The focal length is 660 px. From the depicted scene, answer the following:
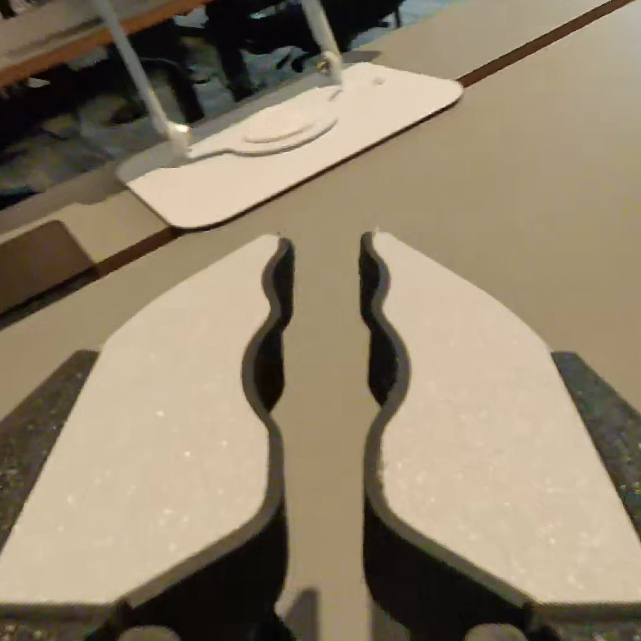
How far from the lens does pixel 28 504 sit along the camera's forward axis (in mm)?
74

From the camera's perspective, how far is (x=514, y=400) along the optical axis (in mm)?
88

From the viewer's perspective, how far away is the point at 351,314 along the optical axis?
0.290 m

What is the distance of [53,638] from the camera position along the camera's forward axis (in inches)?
2.43

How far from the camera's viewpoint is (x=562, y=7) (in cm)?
54.4

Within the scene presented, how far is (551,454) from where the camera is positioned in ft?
0.264

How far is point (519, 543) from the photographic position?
0.070 m

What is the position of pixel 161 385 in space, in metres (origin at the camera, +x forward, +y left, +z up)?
(0.090, 0.022, -0.009)

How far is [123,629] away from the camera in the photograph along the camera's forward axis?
64 millimetres

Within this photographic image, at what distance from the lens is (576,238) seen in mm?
292

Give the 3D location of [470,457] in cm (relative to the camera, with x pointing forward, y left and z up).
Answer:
(8.0, -1.8, -1.7)
